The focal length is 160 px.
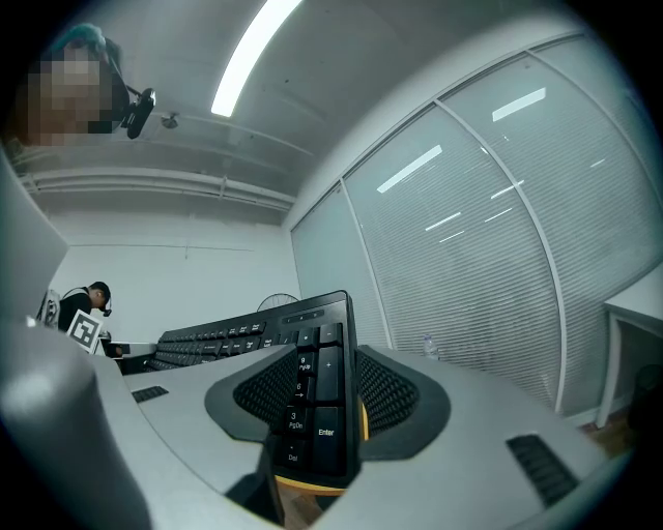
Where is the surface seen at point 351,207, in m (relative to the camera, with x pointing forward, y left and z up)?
(0.895, -0.119, 0.334)

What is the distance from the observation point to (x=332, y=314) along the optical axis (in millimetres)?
132

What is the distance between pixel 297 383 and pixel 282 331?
0.048 meters

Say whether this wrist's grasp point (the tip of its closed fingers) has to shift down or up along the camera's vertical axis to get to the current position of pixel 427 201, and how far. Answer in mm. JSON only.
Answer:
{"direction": "up", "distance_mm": 332}

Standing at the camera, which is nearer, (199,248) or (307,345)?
(307,345)

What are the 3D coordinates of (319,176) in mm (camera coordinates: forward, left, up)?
(1077, 90, 652)

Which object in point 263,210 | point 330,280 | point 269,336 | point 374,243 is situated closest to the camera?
point 269,336

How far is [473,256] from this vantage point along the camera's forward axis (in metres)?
0.502

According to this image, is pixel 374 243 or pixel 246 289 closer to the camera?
pixel 374 243

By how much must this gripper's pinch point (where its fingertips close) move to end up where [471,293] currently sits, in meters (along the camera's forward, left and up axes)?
(0.405, -0.584, -0.070)

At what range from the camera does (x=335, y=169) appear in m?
0.960

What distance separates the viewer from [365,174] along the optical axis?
802 mm

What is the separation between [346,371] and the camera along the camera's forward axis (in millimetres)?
101

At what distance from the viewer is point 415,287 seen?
0.688 m

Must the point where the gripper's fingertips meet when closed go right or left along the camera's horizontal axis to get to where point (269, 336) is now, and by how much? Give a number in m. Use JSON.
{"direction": "left", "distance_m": 0.051}

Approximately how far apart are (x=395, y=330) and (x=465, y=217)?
2.106ft

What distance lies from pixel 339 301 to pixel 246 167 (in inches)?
90.82

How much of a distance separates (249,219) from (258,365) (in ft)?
6.253

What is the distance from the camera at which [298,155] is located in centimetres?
125.9

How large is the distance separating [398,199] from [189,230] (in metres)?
1.815

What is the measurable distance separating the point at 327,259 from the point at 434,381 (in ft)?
3.421

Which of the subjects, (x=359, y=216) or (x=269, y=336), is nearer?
(x=269, y=336)

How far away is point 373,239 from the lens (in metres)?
0.826

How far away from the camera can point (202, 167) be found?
4.536 feet

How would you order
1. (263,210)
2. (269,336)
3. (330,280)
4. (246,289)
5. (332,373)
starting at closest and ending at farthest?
(332,373) → (269,336) → (330,280) → (246,289) → (263,210)

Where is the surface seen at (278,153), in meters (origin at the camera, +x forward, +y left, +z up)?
(1.378, 0.553, 1.140)

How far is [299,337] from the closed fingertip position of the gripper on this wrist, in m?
0.024
